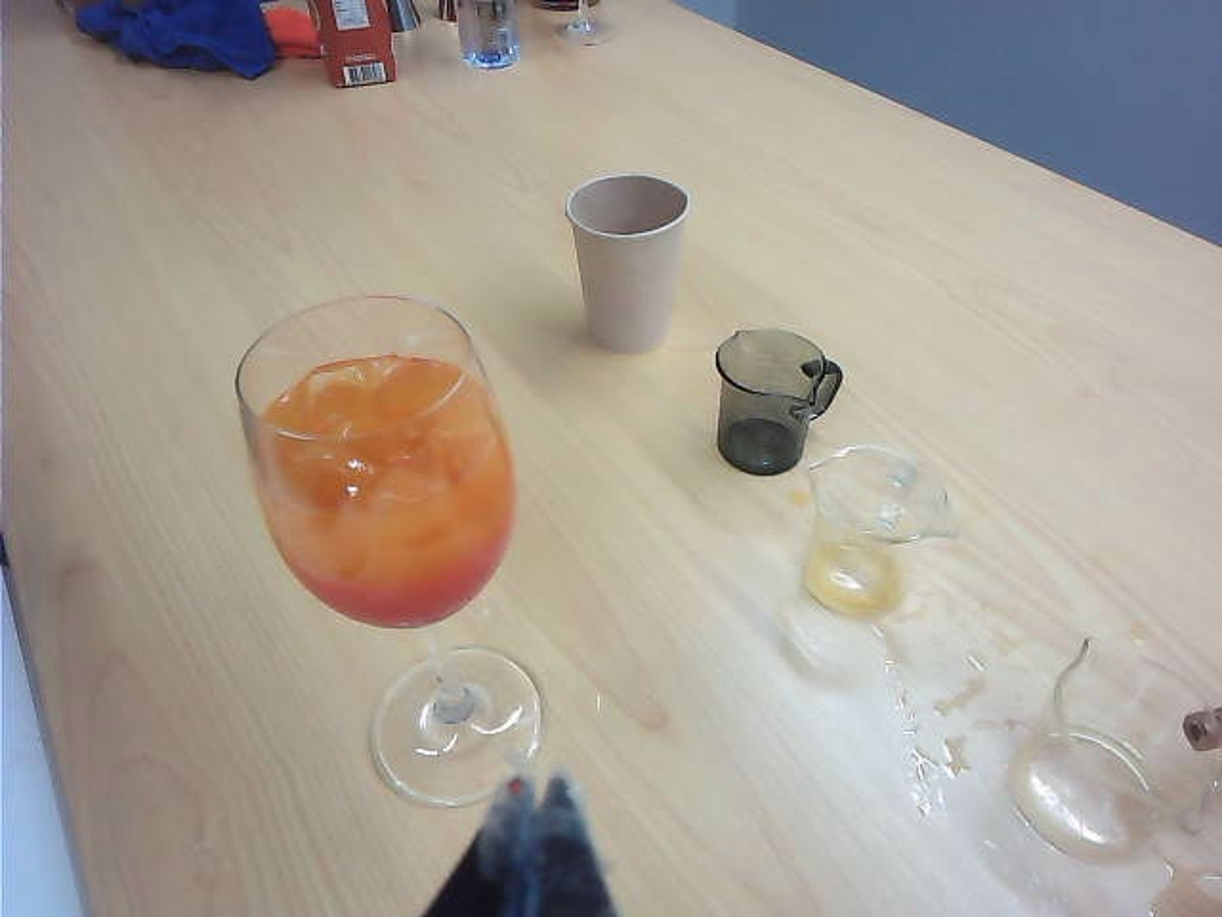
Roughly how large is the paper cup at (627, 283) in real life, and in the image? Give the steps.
True span ≈ 11.1 cm
Opposite edges: (627, 174), (627, 352)
Span in the image = 352 - 174 = 178 px
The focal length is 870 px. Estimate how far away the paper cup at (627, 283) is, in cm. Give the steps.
Distance from the camera = focal length × true span / span in the image = 870 × 11.1 / 178 = 54.3 cm
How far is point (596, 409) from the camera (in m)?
0.527
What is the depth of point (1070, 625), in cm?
41.2
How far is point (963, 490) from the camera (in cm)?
47.5
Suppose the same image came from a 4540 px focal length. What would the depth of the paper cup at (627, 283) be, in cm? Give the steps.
Distance from the camera = focal length × true span / span in the image = 4540 × 11.1 / 178 = 283.1 cm
